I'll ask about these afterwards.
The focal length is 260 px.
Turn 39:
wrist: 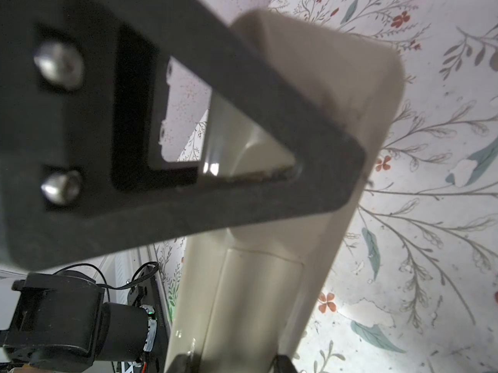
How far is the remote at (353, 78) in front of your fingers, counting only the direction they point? 0.7 cm
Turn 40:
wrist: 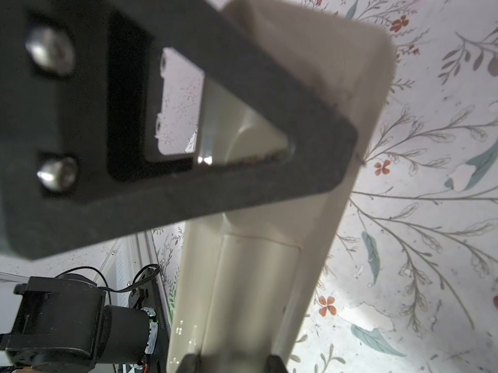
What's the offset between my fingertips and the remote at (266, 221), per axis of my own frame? Right: 1.1 cm, up: 5.4 cm, forward: 0.4 cm
